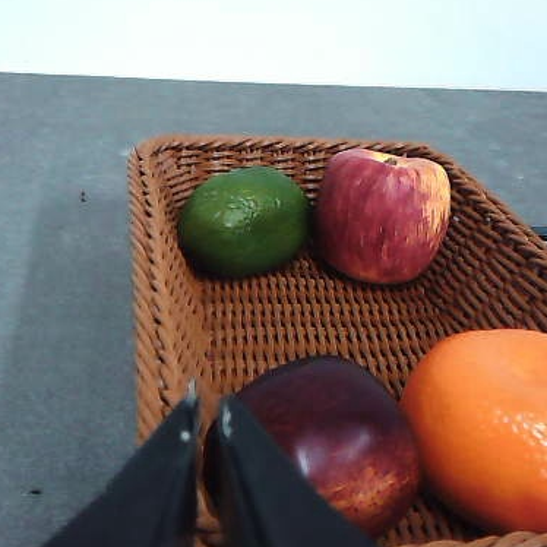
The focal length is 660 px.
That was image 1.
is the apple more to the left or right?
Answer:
right
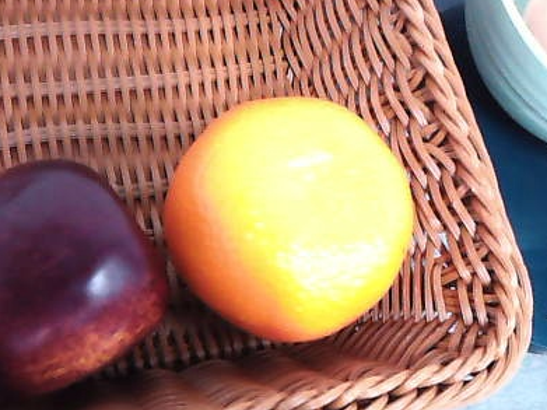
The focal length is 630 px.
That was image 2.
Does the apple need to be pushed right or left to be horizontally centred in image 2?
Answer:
right
